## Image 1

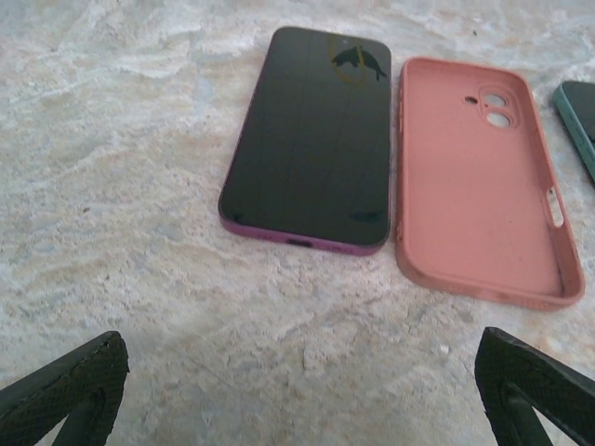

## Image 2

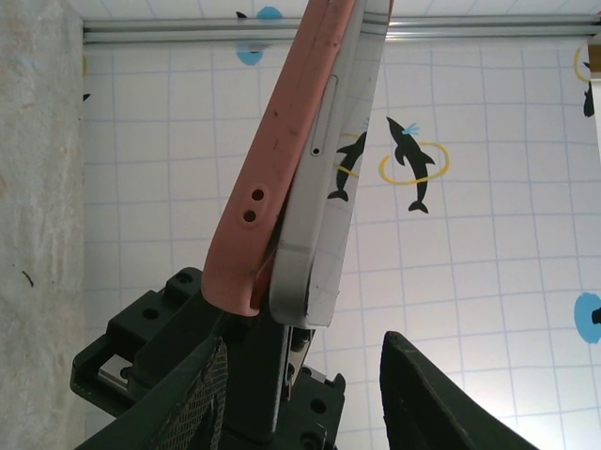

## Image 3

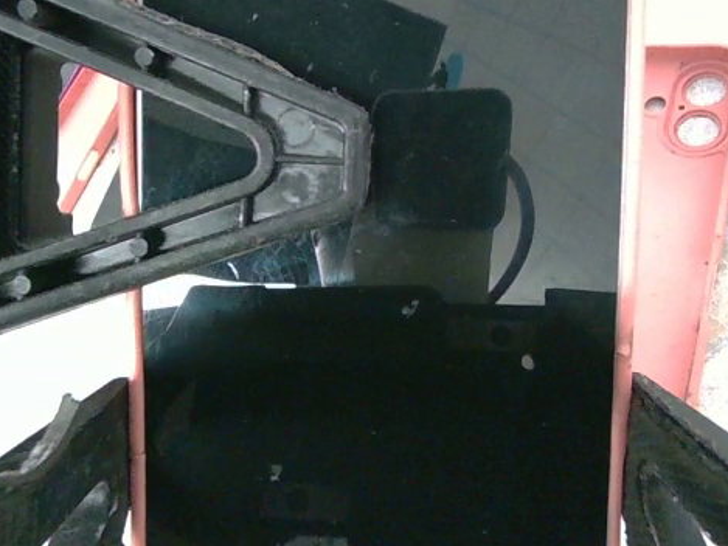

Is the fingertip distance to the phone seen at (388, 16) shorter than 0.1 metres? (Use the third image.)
Yes
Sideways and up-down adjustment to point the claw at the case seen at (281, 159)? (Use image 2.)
Left by 0.005 metres, up by 0.051 metres
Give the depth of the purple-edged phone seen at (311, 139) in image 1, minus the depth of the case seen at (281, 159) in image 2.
0.097 metres
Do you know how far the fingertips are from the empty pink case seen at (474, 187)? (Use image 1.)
0.124 metres
